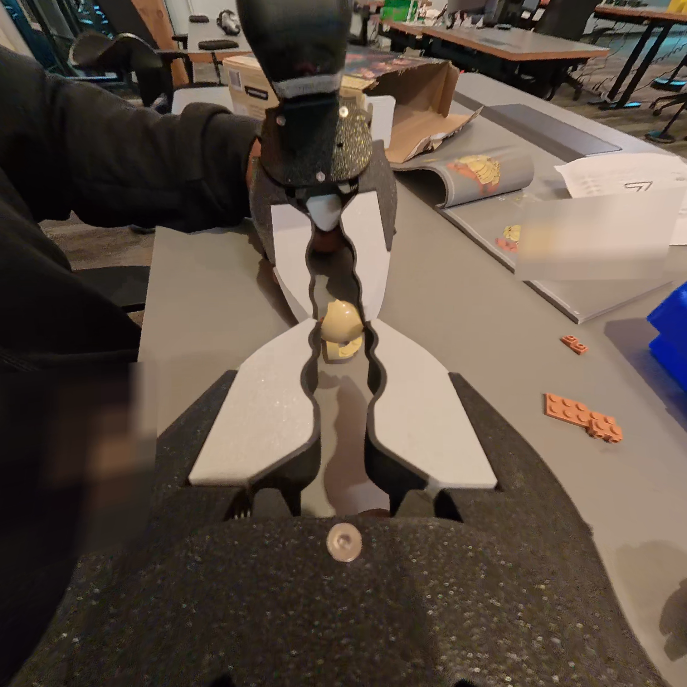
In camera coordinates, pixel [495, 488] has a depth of 6.3 cm.
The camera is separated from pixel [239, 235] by 30.2 cm.
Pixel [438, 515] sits 6.5 cm from the camera.
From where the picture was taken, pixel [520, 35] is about 220.6 cm away.
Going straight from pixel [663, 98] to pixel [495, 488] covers 567.5 cm.
